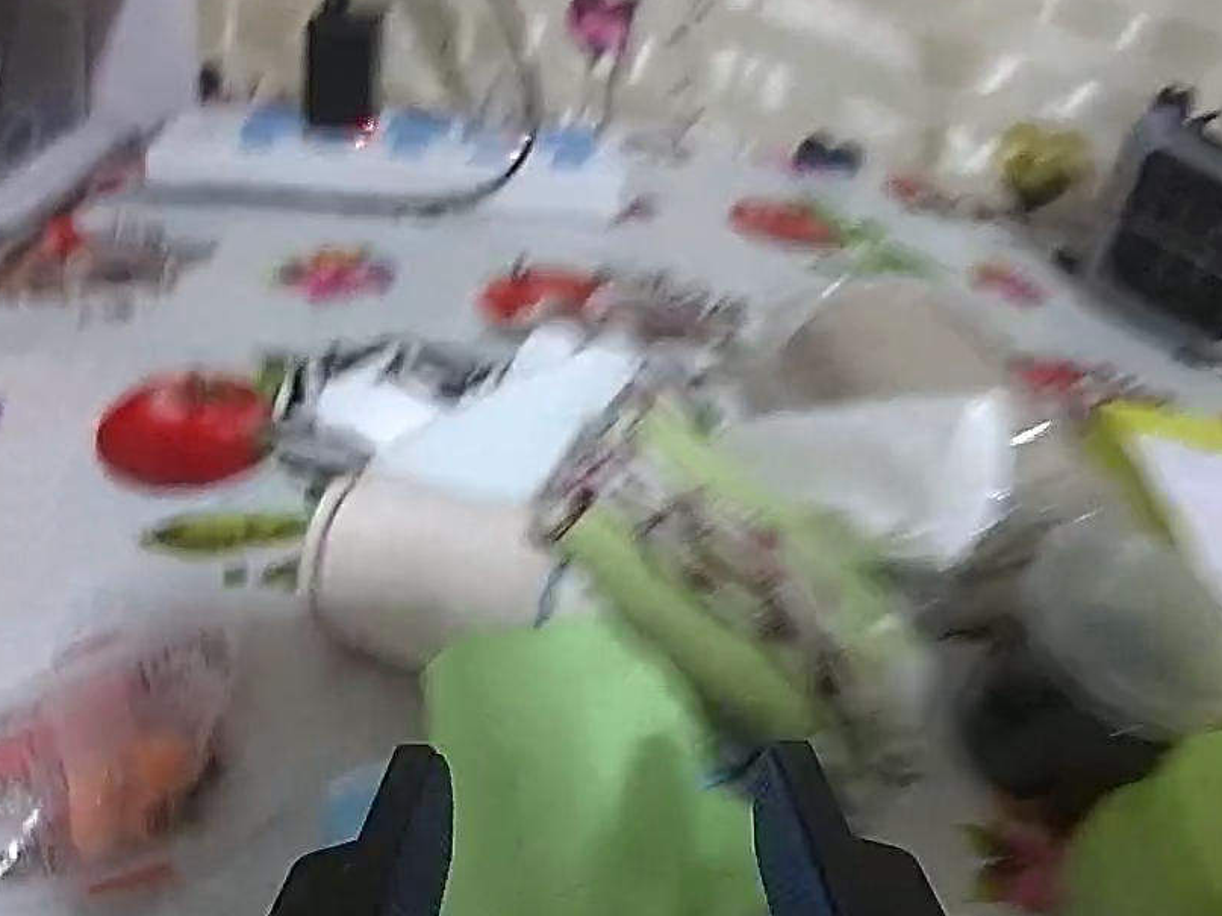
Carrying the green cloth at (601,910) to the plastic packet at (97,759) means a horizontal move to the left in the frame.
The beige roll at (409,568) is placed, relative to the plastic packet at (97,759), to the right in this shot.
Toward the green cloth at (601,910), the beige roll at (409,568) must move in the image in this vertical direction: down.
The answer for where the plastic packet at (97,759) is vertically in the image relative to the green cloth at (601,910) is up.
